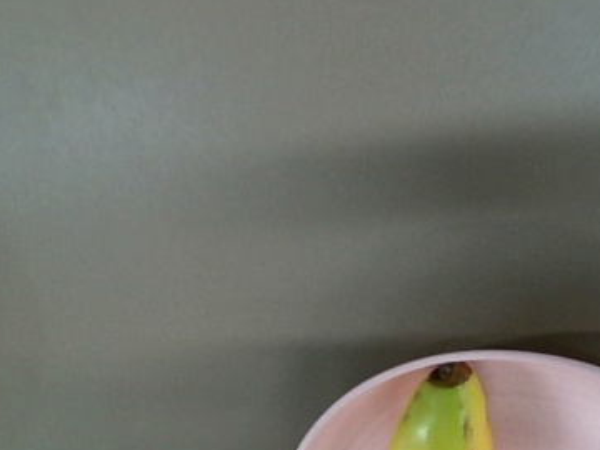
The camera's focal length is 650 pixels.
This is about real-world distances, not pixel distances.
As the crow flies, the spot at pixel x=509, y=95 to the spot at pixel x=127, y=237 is 18.2 cm.
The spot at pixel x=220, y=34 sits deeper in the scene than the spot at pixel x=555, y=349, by 3.7 cm.
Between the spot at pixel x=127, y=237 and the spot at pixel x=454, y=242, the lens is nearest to the spot at pixel x=454, y=242.
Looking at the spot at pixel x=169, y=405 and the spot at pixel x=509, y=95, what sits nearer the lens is the spot at pixel x=509, y=95.
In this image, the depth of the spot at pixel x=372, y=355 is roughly 26.0 cm.
